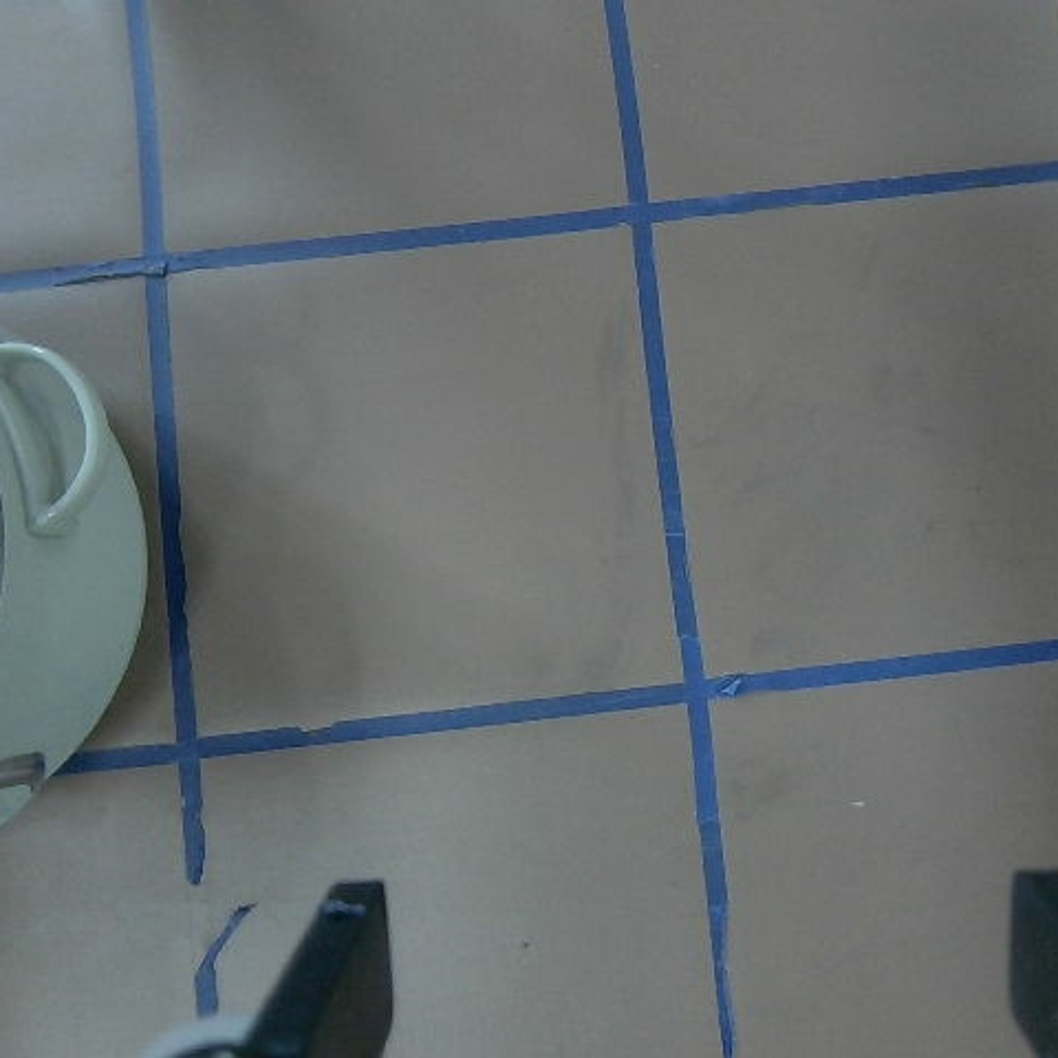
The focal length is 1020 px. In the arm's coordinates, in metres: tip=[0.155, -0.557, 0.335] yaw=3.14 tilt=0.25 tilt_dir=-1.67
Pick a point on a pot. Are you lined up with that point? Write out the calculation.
Pot: pixel (27, 552)
Going straight down, the gripper lands at: (636, 751)
Gap right in the picture ≈ -0.222 m
Gap up in the picture ≈ 0.085 m
Picture right, in the arm's axes = (cos(yaw), sin(yaw)) = (cos(3.14), sin(3.14)) = (-1.000, 0.002)
Picture up, in the arm's axes = (-sin(yaw), cos(yaw)) = (-0.002, -1.000)
Move = gap right × picture right + gap up × picture up = -0.222 × (-1.000, 0.002) + 0.085 × (-0.002, -1.000) = (0.222, -0.085) m
New position = tip + move = (0.155, -0.557) + (0.222, -0.085) = (0.377, -0.642) m
Distance to move = √(0.222² + (-0.085)²) = 0.238 m
Lined up (within 0.02 m)? 0.238 ≥ 0.02, so no
